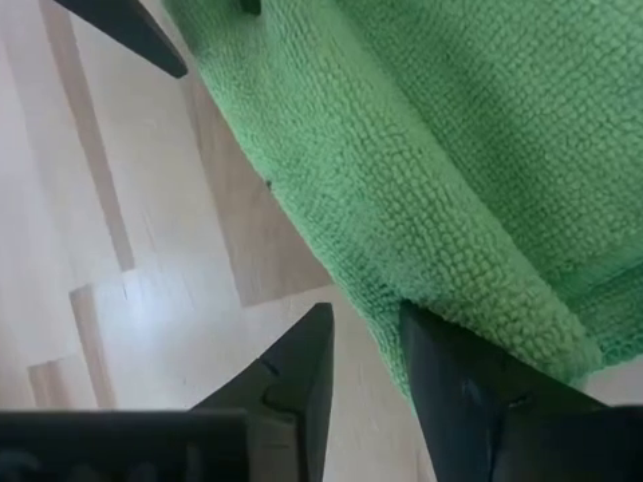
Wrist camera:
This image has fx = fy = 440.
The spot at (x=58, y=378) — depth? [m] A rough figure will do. Around 0.18 m.
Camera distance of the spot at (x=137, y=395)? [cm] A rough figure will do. Around 16 cm.
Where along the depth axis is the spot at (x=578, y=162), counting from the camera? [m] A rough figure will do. Around 0.10 m.
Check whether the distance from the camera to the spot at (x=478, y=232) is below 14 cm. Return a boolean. True
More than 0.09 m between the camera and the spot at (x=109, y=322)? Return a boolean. True
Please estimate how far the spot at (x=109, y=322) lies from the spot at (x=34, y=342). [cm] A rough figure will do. Around 5 cm.
